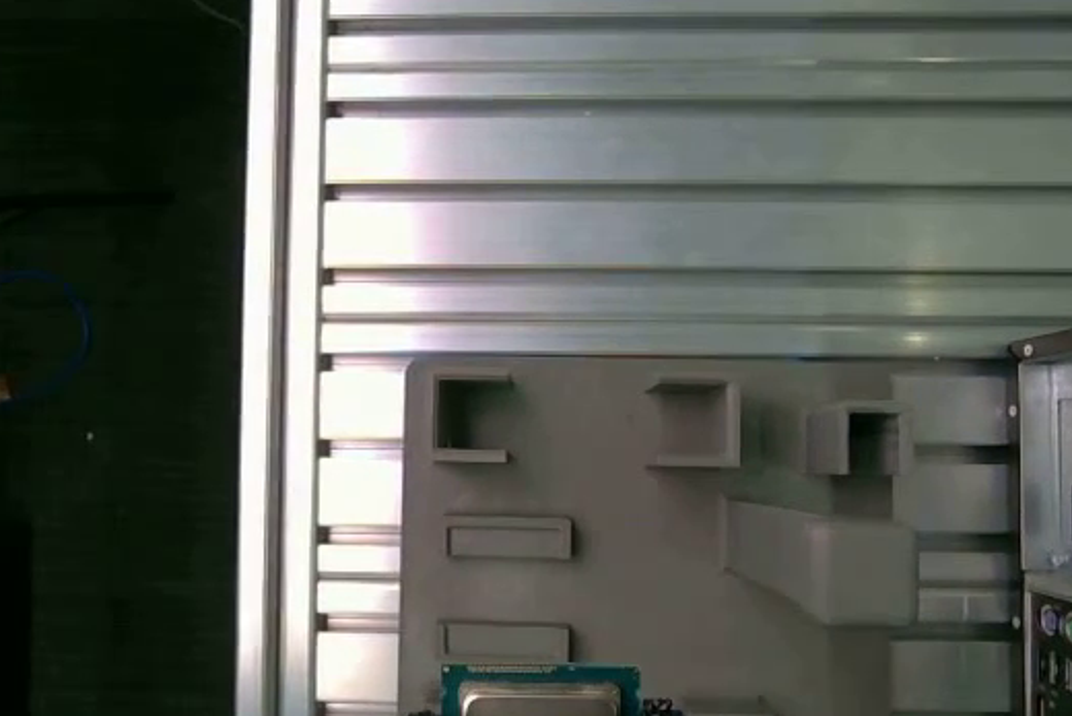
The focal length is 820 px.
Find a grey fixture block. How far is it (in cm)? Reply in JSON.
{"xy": [848, 570], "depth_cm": 22.3}
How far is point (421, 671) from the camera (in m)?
0.363
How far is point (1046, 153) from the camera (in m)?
0.369
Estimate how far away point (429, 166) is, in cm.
38.1
